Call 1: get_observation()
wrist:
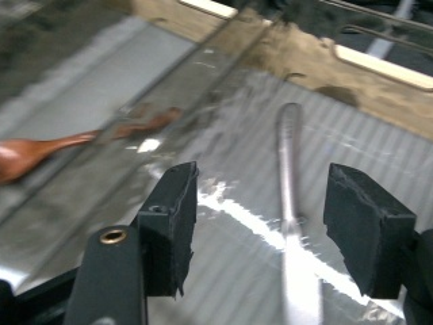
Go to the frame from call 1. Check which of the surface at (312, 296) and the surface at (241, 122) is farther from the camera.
the surface at (241, 122)
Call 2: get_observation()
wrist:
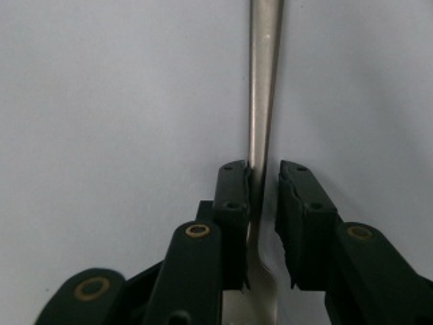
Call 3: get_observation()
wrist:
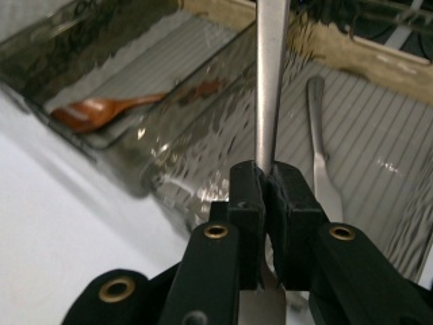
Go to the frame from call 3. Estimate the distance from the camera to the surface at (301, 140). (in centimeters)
27.3 centimeters
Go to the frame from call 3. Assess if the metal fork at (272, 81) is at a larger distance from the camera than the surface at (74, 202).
no
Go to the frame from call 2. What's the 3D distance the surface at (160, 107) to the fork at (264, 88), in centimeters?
3.8 centimeters
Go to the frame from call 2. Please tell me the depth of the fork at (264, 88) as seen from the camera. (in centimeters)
10.3 centimeters
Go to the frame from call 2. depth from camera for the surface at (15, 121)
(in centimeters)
11.0 centimeters
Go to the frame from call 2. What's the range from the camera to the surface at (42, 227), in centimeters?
11.3 centimeters
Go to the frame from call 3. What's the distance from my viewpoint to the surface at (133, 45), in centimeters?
36.3 centimeters
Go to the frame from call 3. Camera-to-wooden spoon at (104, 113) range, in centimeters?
30.0 centimeters
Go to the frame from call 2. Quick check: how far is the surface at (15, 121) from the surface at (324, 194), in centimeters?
10.9 centimeters
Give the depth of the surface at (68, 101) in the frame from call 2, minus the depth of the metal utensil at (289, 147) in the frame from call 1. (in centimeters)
-11.7 centimeters
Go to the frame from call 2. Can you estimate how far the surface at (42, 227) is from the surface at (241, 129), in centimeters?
8.3 centimeters
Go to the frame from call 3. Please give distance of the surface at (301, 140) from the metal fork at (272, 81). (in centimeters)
20.2 centimeters
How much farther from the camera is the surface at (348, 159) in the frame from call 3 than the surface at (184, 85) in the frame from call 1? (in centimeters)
6.2 centimeters
